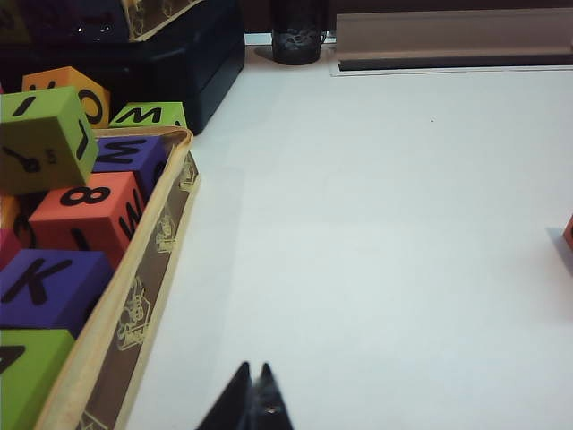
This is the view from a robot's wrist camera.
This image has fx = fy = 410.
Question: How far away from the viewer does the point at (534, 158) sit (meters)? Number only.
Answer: 0.384

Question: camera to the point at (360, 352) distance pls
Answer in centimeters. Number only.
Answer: 22.8

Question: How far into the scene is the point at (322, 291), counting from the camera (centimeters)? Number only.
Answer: 26.4

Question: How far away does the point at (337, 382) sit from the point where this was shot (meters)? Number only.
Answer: 0.215

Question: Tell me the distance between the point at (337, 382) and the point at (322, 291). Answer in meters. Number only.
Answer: 0.063

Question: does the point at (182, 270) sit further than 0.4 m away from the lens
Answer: Nope.

